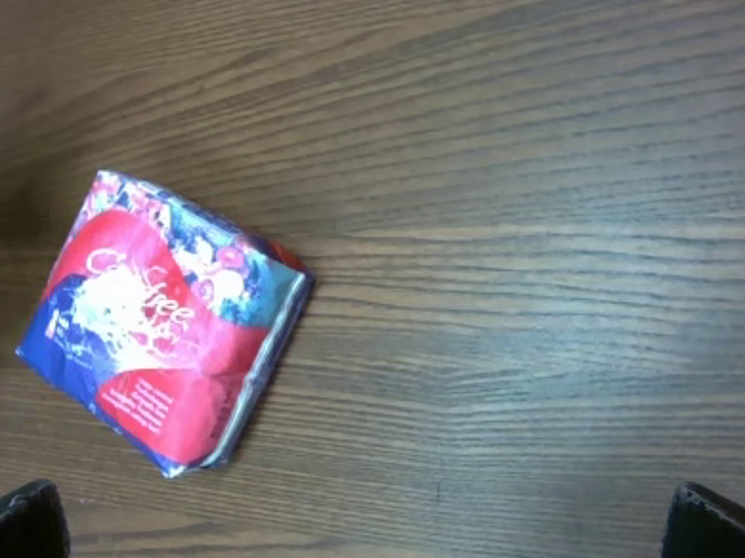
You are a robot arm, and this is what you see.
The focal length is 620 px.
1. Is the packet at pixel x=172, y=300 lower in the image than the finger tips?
No.
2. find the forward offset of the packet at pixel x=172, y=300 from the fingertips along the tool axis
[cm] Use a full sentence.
Ignoring sideways offset, the packet at pixel x=172, y=300 is ahead of the fingertips along the tool axis by 20.5 cm.
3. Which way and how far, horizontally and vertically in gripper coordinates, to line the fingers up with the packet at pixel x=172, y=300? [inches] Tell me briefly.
Go 3.7 in left and 2.4 in down.
